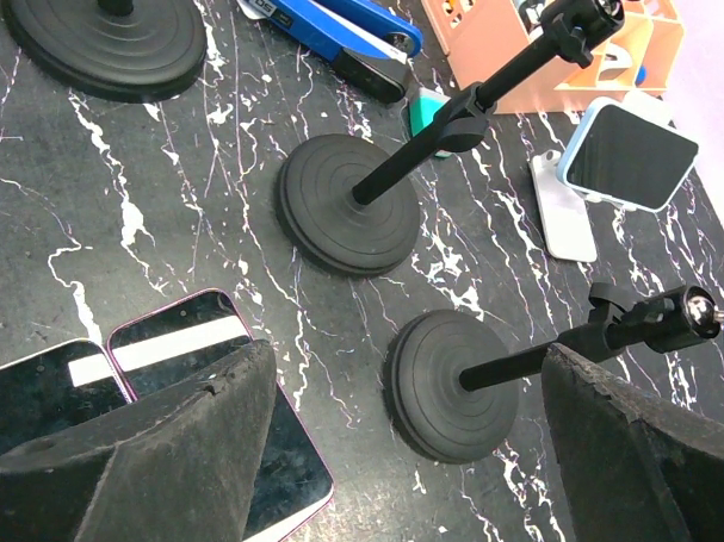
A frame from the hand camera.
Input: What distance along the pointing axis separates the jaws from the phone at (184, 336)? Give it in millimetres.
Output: 83mm
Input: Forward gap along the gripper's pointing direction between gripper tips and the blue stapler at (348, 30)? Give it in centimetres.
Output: 33.7cm
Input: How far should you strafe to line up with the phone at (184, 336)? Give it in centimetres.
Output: left: 12.8cm
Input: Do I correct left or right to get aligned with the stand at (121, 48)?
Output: left
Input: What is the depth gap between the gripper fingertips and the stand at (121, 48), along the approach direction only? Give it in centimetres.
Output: 23.4cm
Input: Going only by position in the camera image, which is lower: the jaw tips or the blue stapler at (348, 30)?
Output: the jaw tips
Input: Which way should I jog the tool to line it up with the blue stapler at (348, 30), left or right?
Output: left
